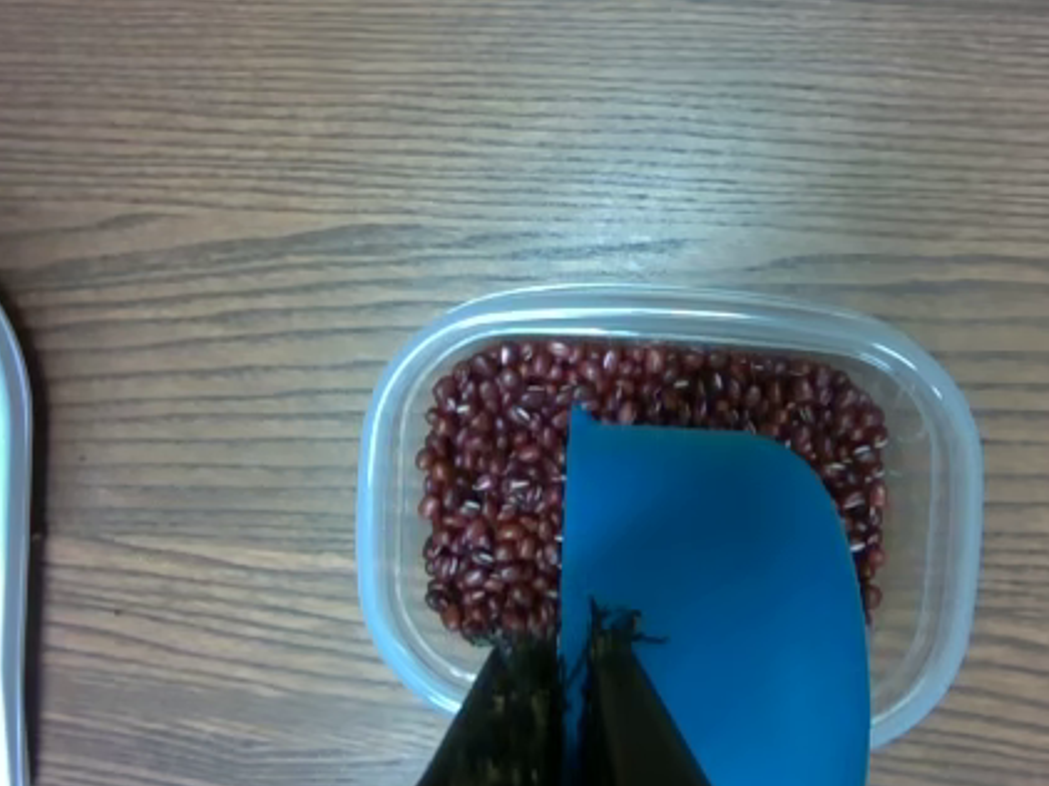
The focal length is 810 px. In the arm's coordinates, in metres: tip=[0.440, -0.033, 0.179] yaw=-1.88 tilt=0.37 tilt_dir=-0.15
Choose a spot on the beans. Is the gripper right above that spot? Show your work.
Beans: at (505, 466)
Spot straight below the gripper: (621, 446)
Error right in the image ≈ -0.032 m
Error up in the image ≈ 0.000 m
Image right, in the arm's axes = (cos(yaw), sin(yaw)) = (cos(-1.88), sin(-1.88)) = (-0.304, -0.953)
Image up, in the arm's axes = (-sin(yaw), cos(yaw)) = (0.953, -0.304)
Move = error right × image right + error up × image up = -0.032 × (-0.304, -0.953) + 0.000 × (0.953, -0.304) = (0.010, 0.030) m
Target = tip + move = (0.440, -0.033) + (0.010, 0.030) = (0.450, -0.003) m
Distance to move = √(0.010² + 0.030²) = 0.032 m
Lined up (within 0.02 m)? 0.032 ≥ 0.02, so no
